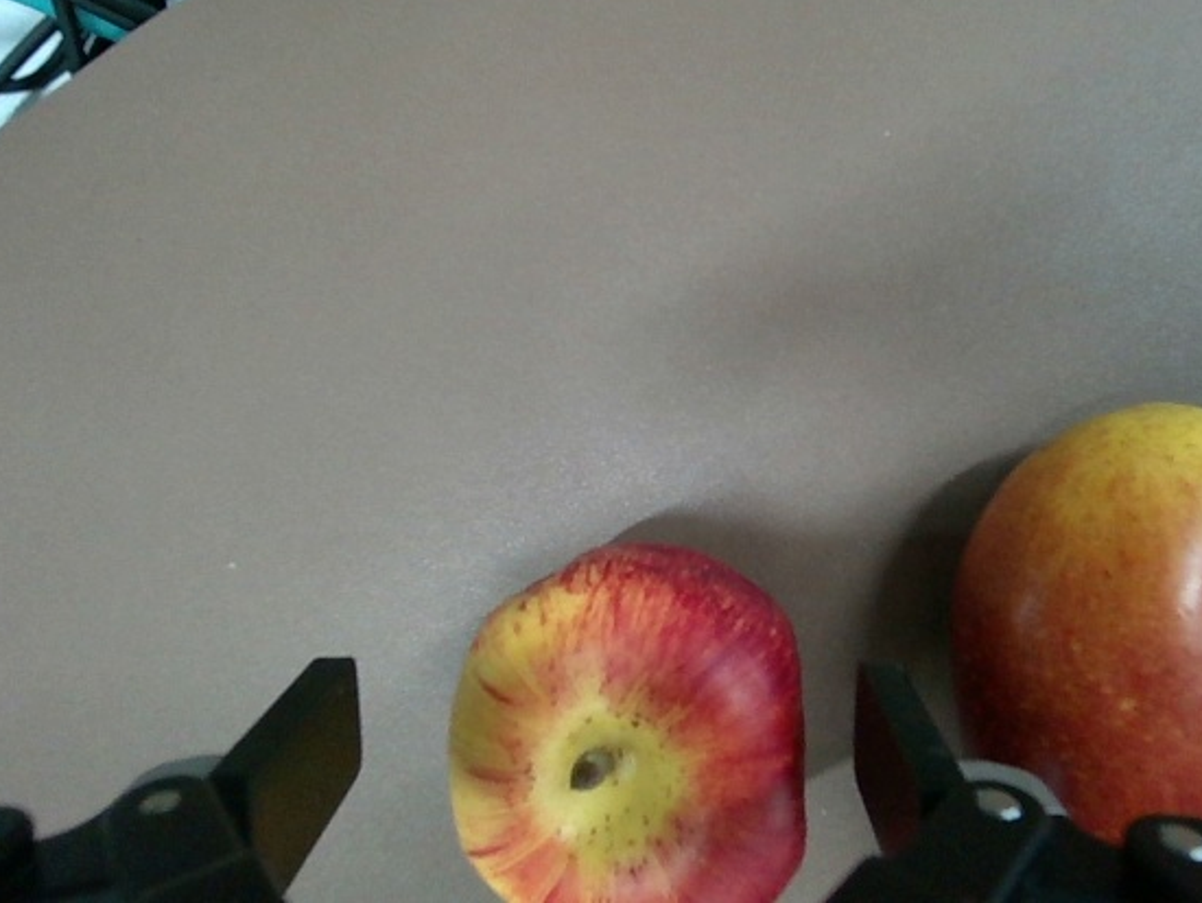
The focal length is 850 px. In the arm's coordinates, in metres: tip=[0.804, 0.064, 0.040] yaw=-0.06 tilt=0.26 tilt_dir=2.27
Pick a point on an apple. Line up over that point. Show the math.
Apple: at (626, 722)
Going straight down, the gripper lands at: (607, 708)
Gap right in the image ≈ 0.010 m
Gap up in the image ≈ 0.004 m
Image right, in the arm's axes = (cos(yaw), sin(yaw)) = (cos(-0.06), sin(-0.06)) = (0.998, -0.060)
Image up, in the arm's axes = (-sin(yaw), cos(yaw)) = (0.060, 0.998)
Move = gap right × image right + gap up × image up = 0.010 × (0.998, -0.060) + 0.004 × (0.060, 0.998) = (0.010, 0.003) m
Target = tip + move = (0.804, 0.064) + (0.010, 0.003) = (0.814, 0.067) m
Distance to move = √(0.010² + 0.003²) = 0.010 m
Already lined up (within 0.02 m)? 0.010 < 0.02, so yes
